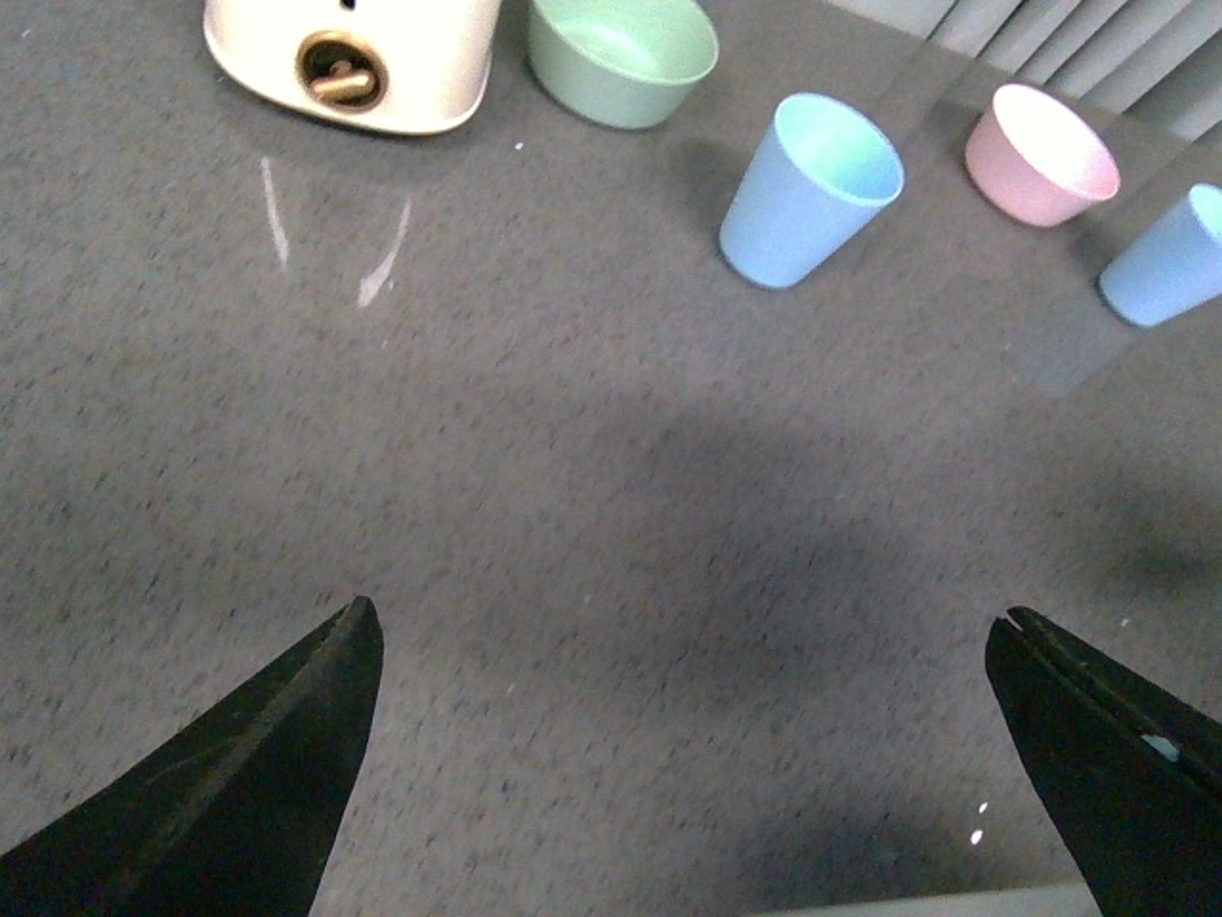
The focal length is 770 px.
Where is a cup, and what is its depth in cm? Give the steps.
Pixel: (1165, 256)
Endpoints: (1148, 229), (1211, 298)
Apparent span = sqrt((1211 - 1148)^2 + (298 - 229)^2) = 93 px
Actual span: about 6.3 cm
Depth = focal length * actual span / apparent span = 770 * 6.3 / 93 = 52.2 cm
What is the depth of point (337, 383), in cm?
31.7
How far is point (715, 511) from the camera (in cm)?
35.1
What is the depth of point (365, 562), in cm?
28.4
